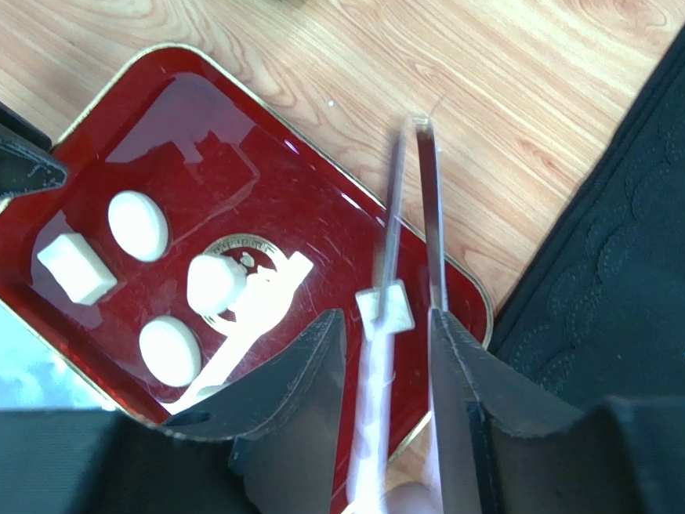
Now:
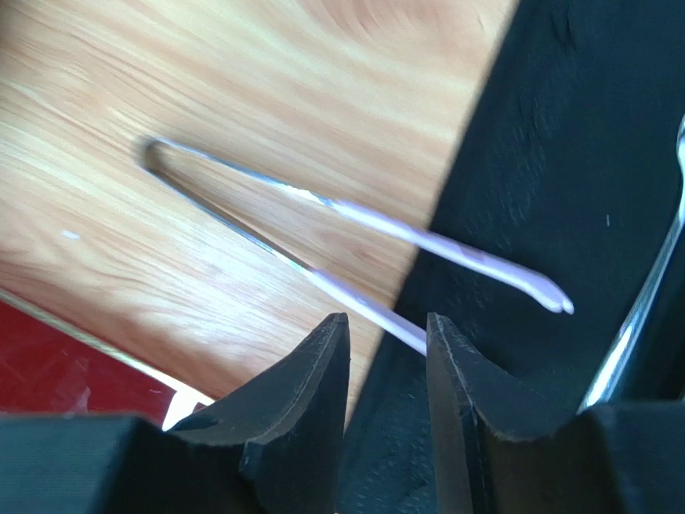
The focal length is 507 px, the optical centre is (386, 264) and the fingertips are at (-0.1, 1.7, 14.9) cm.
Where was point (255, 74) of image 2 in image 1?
[498, 20]
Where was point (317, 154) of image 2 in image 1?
[532, 85]
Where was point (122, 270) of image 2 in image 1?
[361, 136]
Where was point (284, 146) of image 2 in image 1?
[508, 73]
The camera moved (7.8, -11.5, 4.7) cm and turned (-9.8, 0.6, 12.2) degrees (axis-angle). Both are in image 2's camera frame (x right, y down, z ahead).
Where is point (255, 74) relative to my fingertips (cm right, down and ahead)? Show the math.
Match in image 1: (498, 20)
Lens distortion: small
Corrected for the turn = (498, 20) rotated by (9.8, -0.6, -12.2) degrees = (435, -117)
Disparity in y = -117 - 74 = -191 px
Pixels from centre = -117 - 264 = -381 px
Depth = (focal length * move down - pixels from centre * move ahead) / disparity = (507 * (-11.5) - (-381) * 4.7) / (-191) = (-5830.5 - (-1790.7)) / (-191) = -4039.8 / (-191) = 21.2 cm
Right of the camera = (x - centre x) * depth / focal length = (255 - 386) * 21.2 / 507 = -5.5 cm
Down from the camera = (y - centre y) * depth / focal length = (74 - 264) * 21.2 / 507 = -7.9 cm
Offset = (right, down, depth) - fingertips = (-5.5, -7.9, 21.2) - (-0.1, 1.7, 14.9) = (-5.4, -9.6, 6.3) cm
Would the fingertips close on that exact spot? no
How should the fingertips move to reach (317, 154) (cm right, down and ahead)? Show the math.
Match in image 1: (532, 85)
Lens distortion: small
Corrected for the turn = (532, 85) rotated by (9.8, -0.6, -12.2) degrees = (484, -48)
Disparity in y = -48 - 154 = -202 px
Pixels from centre = -48 - 264 = -312 px
Depth = (focal length * move down - pixels from centre * move ahead) / disparity = (507 * (-11.5) - (-312) * 4.7) / (-202) = (-5830.5 - (-1466.4)) / (-202) = -4364.1 / (-202) = 21.6 cm
Right of the camera = (x - centre x) * depth / focal length = (317 - 386) * 21.6 / 507 = -2.9 cm
Down from the camera = (y - centre y) * depth / focal length = (154 - 264) * 21.6 / 507 = -4.7 cm
Offset = (right, down, depth) - fingertips = (-2.9, -4.7, 21.6) - (-0.1, 1.7, 14.9) = (-2.8, -6.4, 6.7) cm
Would the fingertips close on that exact spot? no
